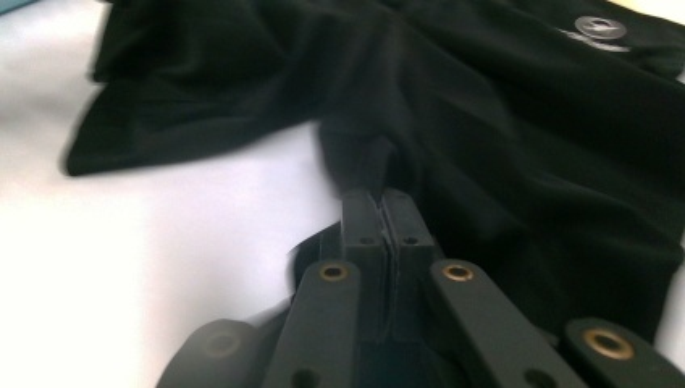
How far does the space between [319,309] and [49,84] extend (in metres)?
0.291

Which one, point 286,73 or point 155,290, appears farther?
point 286,73

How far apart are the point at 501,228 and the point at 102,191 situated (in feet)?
0.660

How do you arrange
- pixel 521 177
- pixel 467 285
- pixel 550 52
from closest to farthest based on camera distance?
pixel 467 285
pixel 521 177
pixel 550 52

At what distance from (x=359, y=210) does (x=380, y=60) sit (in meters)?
0.120

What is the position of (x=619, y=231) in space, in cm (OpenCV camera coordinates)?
(10.7, 1.4, 13.4)

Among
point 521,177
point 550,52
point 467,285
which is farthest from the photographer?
point 550,52

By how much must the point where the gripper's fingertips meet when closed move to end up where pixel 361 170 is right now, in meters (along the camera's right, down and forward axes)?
(0.000, -0.019, 0.049)

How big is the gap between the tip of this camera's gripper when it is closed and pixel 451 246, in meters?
0.047

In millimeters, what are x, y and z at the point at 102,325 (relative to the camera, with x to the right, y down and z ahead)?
(-102, 56, 149)

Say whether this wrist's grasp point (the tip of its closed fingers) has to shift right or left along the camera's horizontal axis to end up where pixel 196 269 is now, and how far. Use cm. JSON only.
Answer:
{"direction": "left", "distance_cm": 7.6}

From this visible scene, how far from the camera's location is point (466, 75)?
19.0 cm

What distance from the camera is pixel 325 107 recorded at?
19.2cm

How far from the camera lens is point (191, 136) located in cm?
20.2

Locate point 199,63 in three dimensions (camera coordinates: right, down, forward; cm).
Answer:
(-8.4, -7.8, 20.7)

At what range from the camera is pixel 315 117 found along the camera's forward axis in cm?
20.7

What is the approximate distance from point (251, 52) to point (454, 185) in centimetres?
13.8

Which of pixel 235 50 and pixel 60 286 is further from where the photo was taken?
pixel 235 50

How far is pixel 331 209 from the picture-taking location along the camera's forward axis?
17.8cm

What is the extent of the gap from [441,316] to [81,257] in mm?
178

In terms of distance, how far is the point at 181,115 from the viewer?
207 mm

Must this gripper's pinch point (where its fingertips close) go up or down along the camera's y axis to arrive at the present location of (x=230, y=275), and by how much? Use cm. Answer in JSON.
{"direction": "down", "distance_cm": 2.9}

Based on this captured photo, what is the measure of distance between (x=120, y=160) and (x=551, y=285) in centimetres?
22.0

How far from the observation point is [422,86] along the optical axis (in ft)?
0.602

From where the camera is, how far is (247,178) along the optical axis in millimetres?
192

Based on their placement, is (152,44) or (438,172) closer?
(438,172)

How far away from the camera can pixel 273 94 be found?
0.655ft
